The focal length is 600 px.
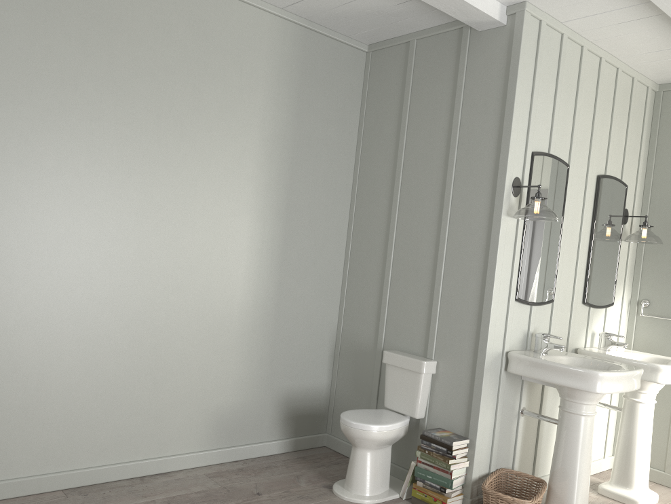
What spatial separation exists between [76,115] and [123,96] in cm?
27

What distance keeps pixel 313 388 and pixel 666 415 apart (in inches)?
95.9

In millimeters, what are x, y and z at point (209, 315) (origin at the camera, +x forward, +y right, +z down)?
(3462, -739, 372)

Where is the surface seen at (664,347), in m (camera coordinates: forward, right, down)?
(4.33, 2.27, 0.66)

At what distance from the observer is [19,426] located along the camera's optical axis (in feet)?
9.12

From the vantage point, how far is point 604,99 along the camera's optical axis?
4.00 meters

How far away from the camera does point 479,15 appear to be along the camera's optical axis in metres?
3.29

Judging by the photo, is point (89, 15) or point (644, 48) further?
point (644, 48)

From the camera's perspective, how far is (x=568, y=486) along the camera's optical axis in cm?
327

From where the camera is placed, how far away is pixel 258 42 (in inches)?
141

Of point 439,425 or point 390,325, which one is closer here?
point 439,425

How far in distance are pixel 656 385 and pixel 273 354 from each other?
2347mm

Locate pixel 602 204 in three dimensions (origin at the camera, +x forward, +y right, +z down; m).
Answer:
(4.05, 1.73, -0.31)

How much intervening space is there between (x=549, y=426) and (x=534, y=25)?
2384 millimetres

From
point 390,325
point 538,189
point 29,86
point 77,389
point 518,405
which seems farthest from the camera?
point 390,325

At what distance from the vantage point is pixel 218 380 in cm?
354

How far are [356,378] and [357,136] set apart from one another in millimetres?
1643

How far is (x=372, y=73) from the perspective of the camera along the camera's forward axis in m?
4.12

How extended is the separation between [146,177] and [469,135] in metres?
1.83

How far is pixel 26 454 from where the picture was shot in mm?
2813

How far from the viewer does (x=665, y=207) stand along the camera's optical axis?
4.40 m

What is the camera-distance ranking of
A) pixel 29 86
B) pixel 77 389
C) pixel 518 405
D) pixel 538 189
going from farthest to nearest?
pixel 518 405
pixel 538 189
pixel 77 389
pixel 29 86

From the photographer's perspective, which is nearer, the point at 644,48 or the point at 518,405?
the point at 518,405
